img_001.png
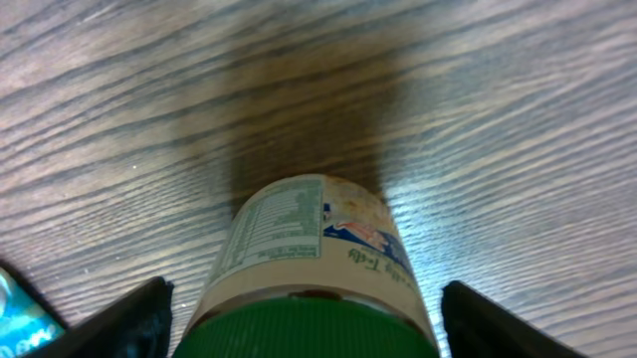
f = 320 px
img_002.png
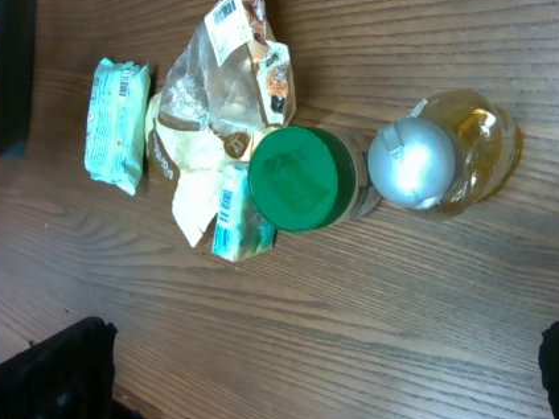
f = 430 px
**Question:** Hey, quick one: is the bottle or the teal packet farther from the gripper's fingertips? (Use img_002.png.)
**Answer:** teal packet

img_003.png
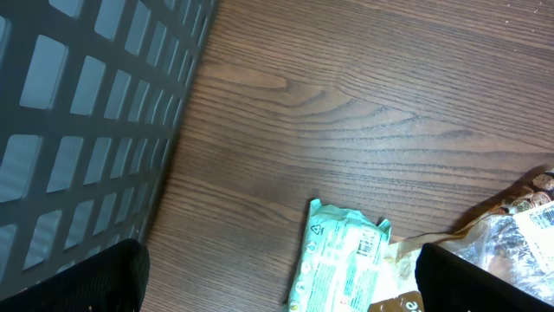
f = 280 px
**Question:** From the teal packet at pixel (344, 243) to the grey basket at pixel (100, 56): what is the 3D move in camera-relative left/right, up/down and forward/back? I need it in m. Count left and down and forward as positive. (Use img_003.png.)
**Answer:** [0.144, -0.127, -0.127]

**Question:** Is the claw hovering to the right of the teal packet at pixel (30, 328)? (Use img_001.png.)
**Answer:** Yes

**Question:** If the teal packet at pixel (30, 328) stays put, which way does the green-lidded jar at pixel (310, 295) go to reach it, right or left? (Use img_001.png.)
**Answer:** left

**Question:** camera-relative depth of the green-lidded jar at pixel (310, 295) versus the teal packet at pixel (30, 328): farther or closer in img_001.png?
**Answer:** closer

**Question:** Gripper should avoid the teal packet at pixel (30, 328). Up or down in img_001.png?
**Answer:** up

